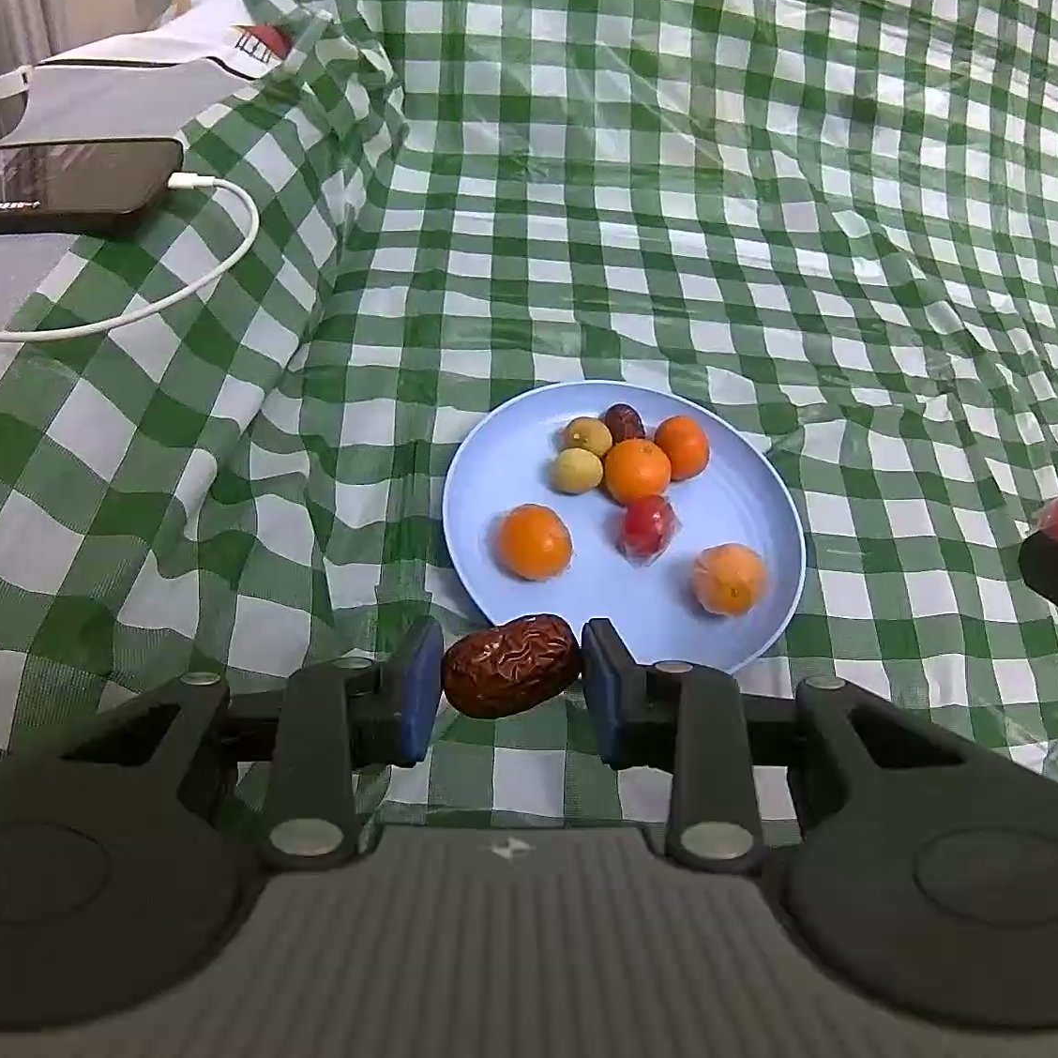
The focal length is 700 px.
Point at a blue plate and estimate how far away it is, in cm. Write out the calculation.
Location: (781, 515)
Opposite edges: (447, 472), (805, 566)
Size in the image = √((805 − 447)² + (566 − 472)²) = 370 px
Physical size ≈ 20.3 cm
Distance = focal length × physical size / size in the image = 700 × 20.3 / 370 = 38.4 cm
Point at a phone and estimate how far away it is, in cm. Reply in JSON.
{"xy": [40, 188], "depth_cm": 26.6}
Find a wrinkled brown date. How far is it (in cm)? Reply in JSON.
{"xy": [511, 667], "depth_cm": 13.7}
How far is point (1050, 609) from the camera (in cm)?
36.6
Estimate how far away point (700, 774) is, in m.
0.071
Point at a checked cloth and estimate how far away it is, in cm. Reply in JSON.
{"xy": [772, 215], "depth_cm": 61.1}
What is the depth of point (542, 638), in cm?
14.3
